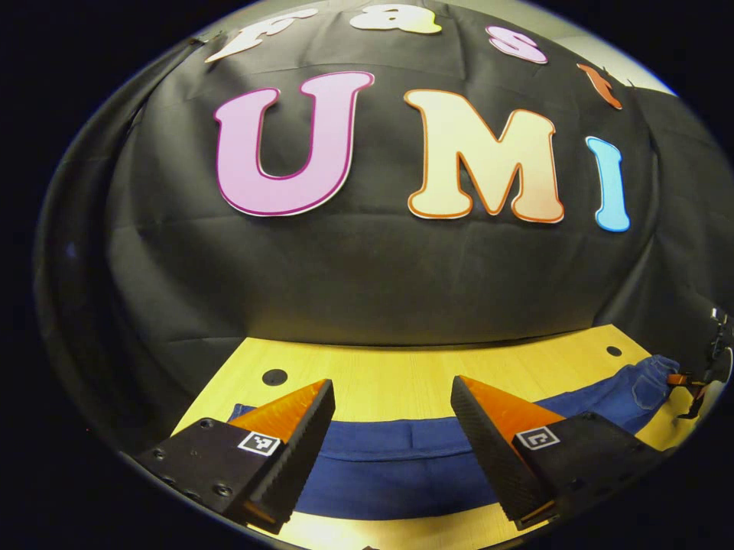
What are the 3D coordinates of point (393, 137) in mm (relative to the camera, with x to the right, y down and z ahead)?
(38, -263, 351)

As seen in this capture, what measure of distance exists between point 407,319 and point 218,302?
1.434ft

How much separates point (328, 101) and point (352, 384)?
572mm

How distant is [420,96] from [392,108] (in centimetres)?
6.2

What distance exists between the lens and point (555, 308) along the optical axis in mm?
472

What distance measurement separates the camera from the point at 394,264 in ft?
1.42

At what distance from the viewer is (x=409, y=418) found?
1.113 feet

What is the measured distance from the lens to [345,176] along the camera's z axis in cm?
35.9

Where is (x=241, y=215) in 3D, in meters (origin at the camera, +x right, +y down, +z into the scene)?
(-0.240, -0.128, 0.407)

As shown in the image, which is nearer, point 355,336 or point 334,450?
point 334,450

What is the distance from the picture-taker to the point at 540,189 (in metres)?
0.37

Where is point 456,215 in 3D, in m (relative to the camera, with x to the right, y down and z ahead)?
(0.152, -0.118, 0.391)

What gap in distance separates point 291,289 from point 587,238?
68.9cm

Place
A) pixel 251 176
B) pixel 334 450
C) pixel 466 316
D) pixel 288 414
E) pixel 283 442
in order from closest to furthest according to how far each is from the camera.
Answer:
pixel 283 442, pixel 288 414, pixel 334 450, pixel 251 176, pixel 466 316

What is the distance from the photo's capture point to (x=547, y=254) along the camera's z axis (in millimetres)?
416

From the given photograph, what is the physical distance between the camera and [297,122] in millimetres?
332

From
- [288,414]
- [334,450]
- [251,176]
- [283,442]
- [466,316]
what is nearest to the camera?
[283,442]

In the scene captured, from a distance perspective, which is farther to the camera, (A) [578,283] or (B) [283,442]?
(A) [578,283]

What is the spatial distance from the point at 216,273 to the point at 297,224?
0.23 meters

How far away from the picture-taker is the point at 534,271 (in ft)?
1.41

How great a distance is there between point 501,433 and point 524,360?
0.51 m

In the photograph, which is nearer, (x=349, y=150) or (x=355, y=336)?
(x=349, y=150)

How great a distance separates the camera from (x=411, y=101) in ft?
1.07
